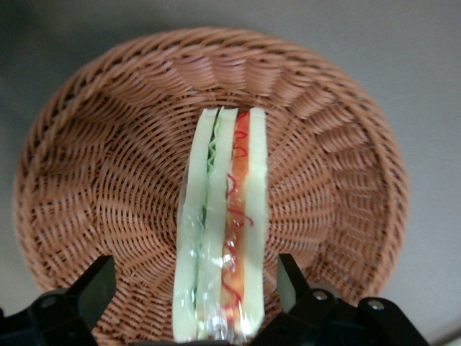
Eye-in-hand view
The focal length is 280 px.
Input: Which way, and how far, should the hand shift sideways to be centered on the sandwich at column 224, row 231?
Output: right: 7mm
